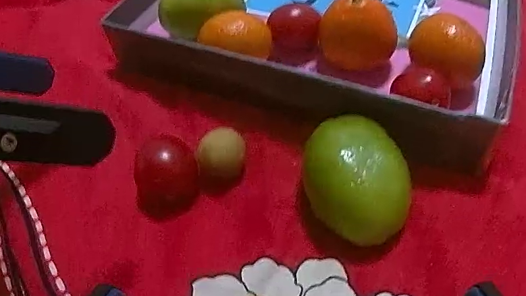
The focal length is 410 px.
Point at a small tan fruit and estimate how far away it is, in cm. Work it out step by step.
Position in the image: (222, 153)
Endpoints: (220, 127), (220, 183)
Size in the image = 183 - 127 = 56 px
True size ~ 2.6 cm
Distance from the camera = focal length * true size / size in the image = 410 * 2.6 / 56 = 19.0 cm
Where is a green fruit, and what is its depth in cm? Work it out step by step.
Position in the image: (357, 178)
Endpoints: (356, 115), (356, 246)
Size in the image = 246 - 115 = 131 px
True size ~ 5.3 cm
Distance from the camera = focal length * true size / size in the image = 410 * 5.3 / 131 = 16.6 cm
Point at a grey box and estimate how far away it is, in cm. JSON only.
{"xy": [302, 98], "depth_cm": 18.6}
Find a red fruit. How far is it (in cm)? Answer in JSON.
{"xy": [166, 173], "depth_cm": 17.3}
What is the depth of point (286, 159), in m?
0.191
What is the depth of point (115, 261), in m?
0.165
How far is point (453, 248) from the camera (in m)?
0.155
